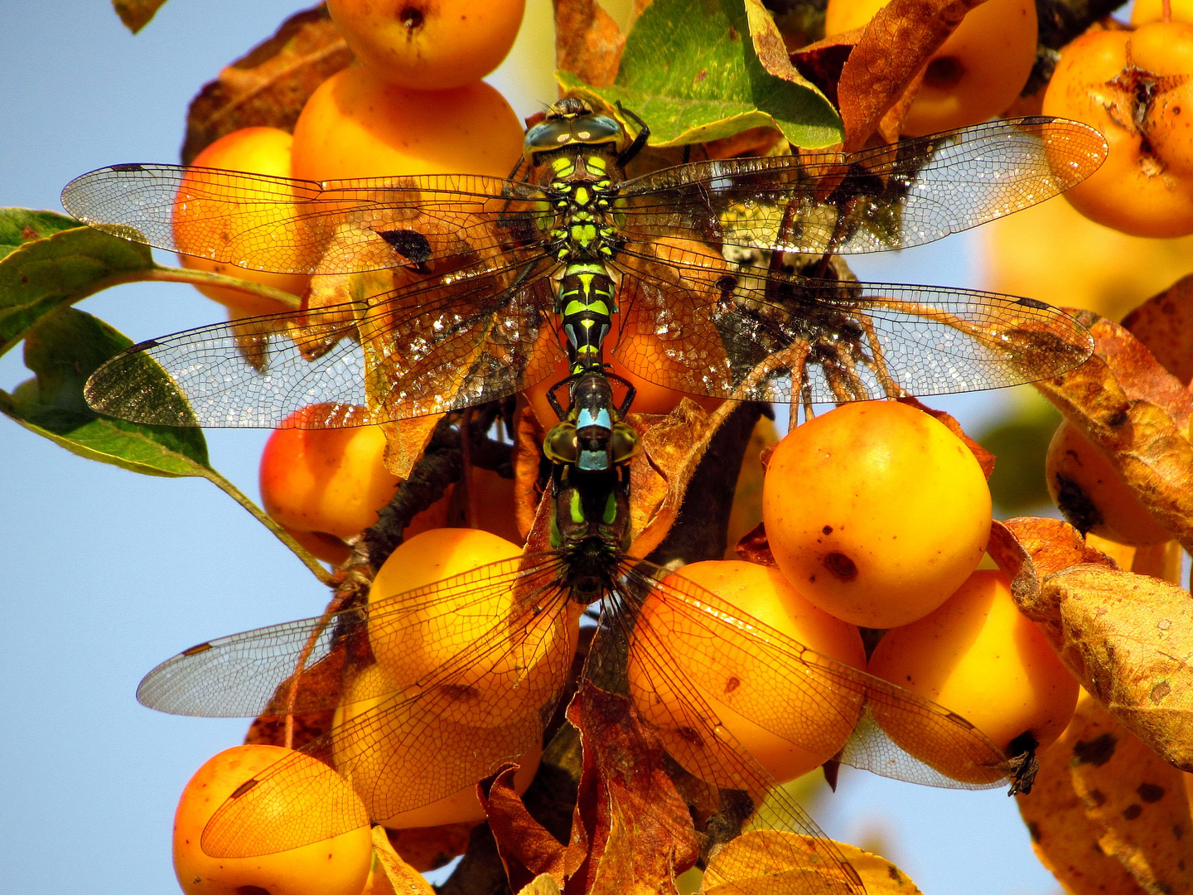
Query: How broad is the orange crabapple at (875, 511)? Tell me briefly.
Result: Best guess: 0.8 inches.
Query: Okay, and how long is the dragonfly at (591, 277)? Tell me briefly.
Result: Maybe 4.0 inches.
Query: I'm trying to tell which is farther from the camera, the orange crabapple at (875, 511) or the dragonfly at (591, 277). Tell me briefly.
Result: The dragonfly is the farther one.
